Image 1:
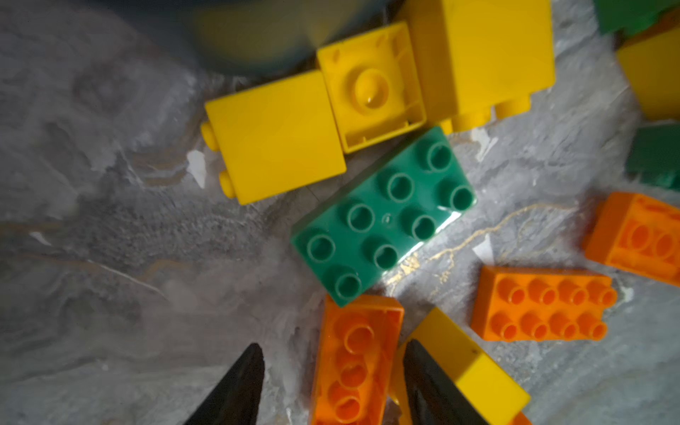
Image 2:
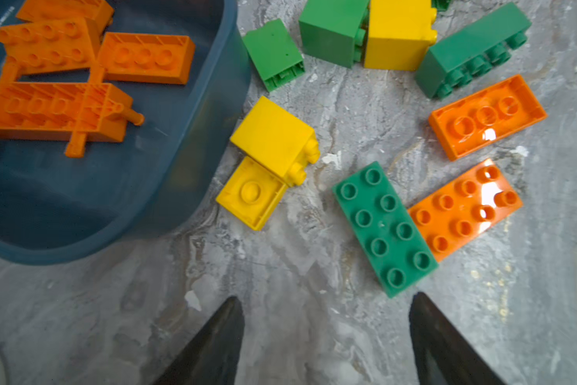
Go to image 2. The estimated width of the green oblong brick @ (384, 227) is three centimetres.
